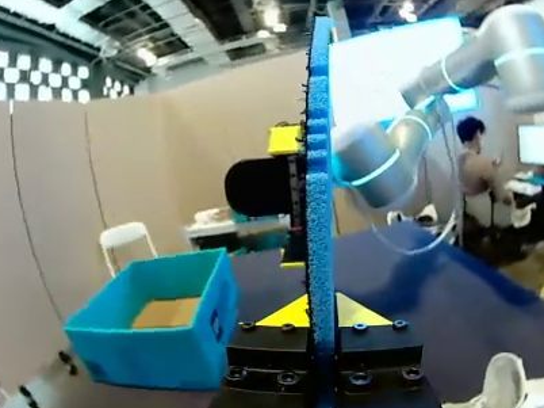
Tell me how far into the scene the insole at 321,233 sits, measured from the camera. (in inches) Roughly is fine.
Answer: approx. 3 inches
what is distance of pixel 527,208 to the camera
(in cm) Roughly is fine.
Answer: approx. 145 centimetres
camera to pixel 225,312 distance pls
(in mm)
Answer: approx. 599 millimetres
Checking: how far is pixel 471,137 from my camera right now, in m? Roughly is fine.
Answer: approx. 1.63 metres
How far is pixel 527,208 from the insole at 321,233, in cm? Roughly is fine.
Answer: approx. 225 centimetres
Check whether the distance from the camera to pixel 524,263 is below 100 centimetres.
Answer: no
